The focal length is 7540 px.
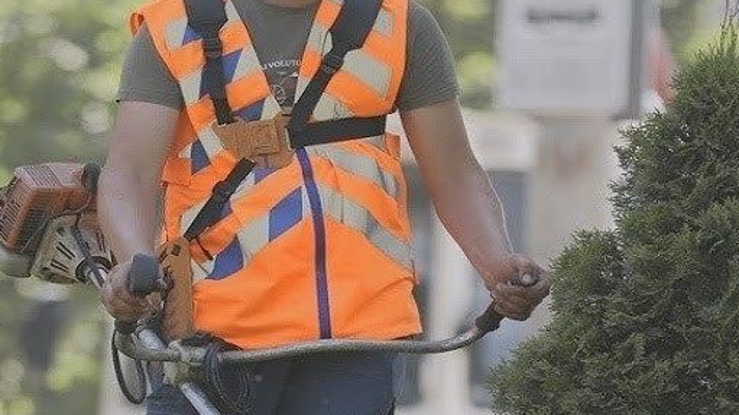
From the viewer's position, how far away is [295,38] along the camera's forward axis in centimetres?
1480

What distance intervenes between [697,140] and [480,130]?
834 inches

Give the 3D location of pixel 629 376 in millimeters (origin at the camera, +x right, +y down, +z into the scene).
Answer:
(564, 367, 16369)

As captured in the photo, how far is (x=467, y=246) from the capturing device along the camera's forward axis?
50.3 feet

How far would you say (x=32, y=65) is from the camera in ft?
158

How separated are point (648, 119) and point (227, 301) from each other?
2.21 m

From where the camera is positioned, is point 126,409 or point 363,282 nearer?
point 363,282

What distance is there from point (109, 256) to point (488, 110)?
1412 inches

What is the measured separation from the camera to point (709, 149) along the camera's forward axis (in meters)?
16.3

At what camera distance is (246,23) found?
14.8 metres

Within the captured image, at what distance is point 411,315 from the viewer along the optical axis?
49.1 feet

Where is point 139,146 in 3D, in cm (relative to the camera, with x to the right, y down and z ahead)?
(-45, -12, 1478)

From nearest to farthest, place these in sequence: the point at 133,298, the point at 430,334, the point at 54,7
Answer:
the point at 133,298 < the point at 430,334 < the point at 54,7

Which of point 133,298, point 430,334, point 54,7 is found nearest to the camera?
point 133,298

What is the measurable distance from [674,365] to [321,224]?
1.78 m

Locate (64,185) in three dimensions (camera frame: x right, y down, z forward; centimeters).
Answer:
(-64, -5, 1578)

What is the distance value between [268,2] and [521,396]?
7.16 ft

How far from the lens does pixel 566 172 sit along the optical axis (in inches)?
1221

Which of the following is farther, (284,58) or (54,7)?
(54,7)

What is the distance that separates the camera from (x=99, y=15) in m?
48.7

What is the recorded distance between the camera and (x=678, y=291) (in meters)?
16.3

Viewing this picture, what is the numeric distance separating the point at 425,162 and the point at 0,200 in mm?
1155

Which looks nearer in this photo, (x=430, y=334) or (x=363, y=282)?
(x=363, y=282)
